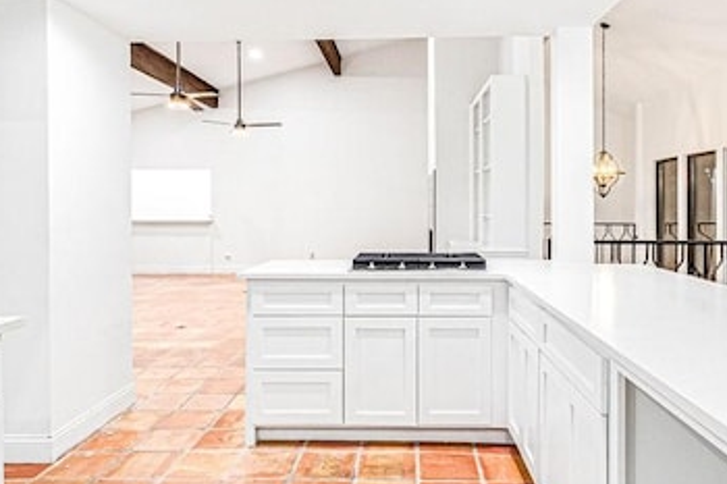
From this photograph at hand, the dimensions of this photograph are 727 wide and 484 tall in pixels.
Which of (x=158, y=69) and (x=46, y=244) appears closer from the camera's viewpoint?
(x=46, y=244)

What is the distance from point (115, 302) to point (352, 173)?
316 inches

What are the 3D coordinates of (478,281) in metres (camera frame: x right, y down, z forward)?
(0.57, 0.19, 3.56)

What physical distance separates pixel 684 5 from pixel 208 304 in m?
6.14

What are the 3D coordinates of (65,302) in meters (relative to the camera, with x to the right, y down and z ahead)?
(-1.41, 0.28, 3.58)

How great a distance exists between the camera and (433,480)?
10.4 feet

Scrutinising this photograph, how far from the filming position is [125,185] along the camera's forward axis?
418cm

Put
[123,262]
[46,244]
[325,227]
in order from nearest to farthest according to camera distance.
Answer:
[46,244]
[123,262]
[325,227]

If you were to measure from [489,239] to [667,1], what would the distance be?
9.99 feet

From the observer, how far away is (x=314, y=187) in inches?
473

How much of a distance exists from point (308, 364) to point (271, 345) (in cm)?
21

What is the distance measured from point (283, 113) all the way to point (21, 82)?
8749 millimetres

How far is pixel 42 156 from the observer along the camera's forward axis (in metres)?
3.41

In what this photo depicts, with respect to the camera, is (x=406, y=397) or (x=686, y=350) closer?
(x=686, y=350)

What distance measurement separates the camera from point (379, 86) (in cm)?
1184

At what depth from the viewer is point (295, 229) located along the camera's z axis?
12.1m

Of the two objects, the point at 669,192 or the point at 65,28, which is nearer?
the point at 65,28

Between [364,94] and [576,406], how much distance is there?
33.5 feet

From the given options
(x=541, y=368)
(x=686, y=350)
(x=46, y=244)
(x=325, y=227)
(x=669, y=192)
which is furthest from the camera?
(x=325, y=227)

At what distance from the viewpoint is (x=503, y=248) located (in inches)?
178

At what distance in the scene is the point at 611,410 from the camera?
1.75 metres

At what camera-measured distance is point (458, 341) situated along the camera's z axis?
140 inches

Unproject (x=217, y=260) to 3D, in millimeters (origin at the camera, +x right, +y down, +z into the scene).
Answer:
(-2435, 304, 12457)
